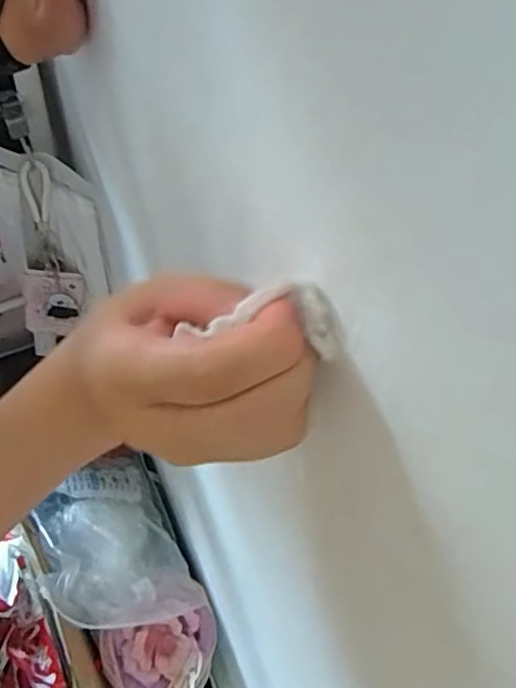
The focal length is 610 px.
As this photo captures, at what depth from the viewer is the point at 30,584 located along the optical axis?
2.793ft

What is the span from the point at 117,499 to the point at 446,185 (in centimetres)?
58.8

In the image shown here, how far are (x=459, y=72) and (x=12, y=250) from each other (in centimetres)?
53.3

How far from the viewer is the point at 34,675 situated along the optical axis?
80.8 cm

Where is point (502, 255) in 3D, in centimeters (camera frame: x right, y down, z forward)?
(20.7, -8.4, 56.4)

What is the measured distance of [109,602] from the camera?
776mm

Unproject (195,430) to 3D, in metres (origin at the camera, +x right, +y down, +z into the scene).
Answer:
(-0.021, 0.025, 0.192)

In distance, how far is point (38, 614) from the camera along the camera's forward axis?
2.809ft

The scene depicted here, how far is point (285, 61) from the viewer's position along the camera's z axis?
0.490 metres

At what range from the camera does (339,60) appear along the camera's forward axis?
1.560 ft

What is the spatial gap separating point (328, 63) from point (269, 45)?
50 mm

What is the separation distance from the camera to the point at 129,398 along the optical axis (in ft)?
0.630

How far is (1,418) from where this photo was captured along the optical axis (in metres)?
0.282

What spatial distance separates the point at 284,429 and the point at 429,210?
0.424 m

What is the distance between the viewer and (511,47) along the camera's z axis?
430 mm

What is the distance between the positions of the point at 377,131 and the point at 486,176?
0.096 meters

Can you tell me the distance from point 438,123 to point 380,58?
75 mm

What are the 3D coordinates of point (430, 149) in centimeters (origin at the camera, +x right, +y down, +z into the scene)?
(14.0, -16.8, 52.3)
